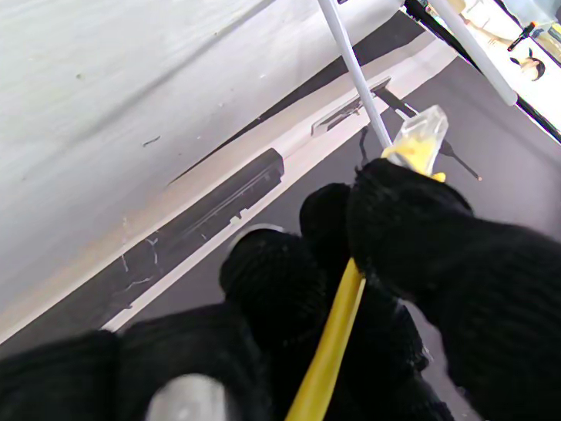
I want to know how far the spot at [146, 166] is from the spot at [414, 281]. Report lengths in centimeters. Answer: It comes to 39.3 cm.
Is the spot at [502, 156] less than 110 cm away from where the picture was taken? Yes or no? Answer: Yes
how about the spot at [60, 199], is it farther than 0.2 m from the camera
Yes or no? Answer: Yes
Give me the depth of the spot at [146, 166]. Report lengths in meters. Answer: Maybe 0.428 m.
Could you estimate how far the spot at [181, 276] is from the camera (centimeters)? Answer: Close to 50.3 cm.
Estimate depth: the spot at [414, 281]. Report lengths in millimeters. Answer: It's about 69 mm away.
